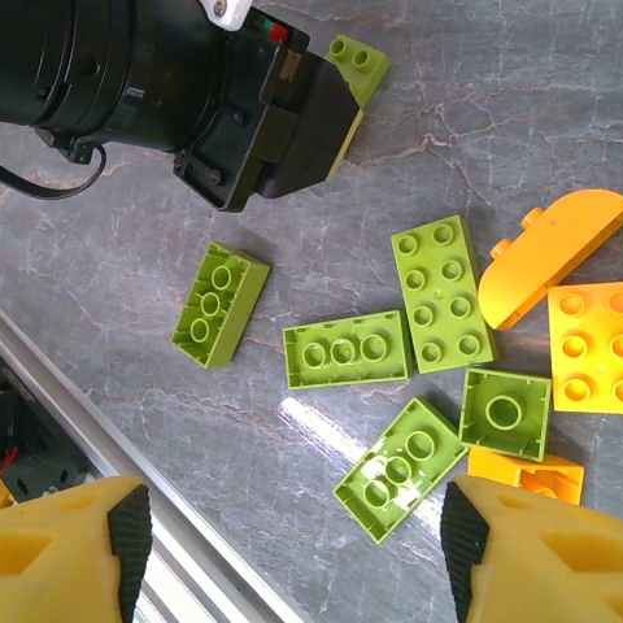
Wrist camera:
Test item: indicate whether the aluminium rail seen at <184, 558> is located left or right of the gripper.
left
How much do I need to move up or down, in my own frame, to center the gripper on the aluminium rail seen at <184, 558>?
down: 20.0 centimetres
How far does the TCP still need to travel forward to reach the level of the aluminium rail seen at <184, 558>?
14.1 centimetres
